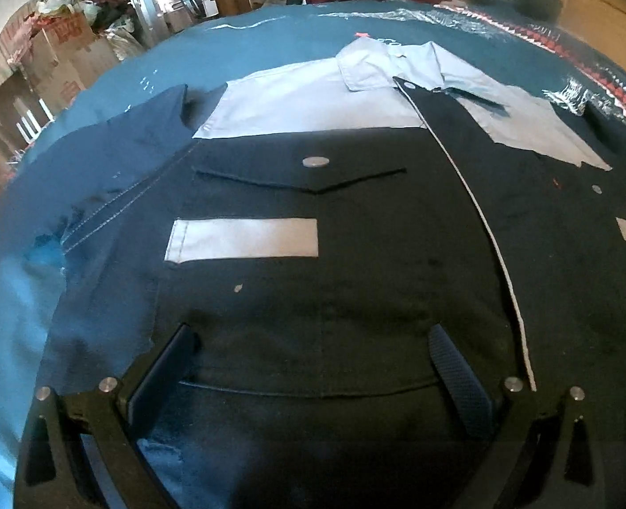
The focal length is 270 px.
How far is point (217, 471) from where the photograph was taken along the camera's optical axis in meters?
0.068

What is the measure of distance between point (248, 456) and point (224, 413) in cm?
1.8

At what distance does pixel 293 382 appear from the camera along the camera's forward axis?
87 mm

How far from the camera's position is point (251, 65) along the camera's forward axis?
0.876 feet

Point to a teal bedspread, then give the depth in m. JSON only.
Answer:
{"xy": [268, 45], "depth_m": 0.312}

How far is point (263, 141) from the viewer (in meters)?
0.162

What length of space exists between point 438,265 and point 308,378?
67mm

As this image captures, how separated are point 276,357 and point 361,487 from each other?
55 millimetres

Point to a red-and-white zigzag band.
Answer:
(533, 36)

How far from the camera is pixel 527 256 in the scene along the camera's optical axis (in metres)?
0.100

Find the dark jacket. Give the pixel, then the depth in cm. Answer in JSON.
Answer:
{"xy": [356, 289], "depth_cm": 10.2}

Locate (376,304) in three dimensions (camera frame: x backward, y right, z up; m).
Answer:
(-0.099, 0.024, -0.018)

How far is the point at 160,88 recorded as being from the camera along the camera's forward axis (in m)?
0.273

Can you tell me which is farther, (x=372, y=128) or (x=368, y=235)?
(x=372, y=128)

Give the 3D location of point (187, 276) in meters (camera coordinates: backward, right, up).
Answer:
(-0.107, -0.053, -0.009)

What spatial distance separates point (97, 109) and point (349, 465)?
50.6 centimetres

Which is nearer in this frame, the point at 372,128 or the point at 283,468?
the point at 283,468

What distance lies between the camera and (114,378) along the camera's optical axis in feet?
0.201

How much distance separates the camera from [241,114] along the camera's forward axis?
19.1 cm
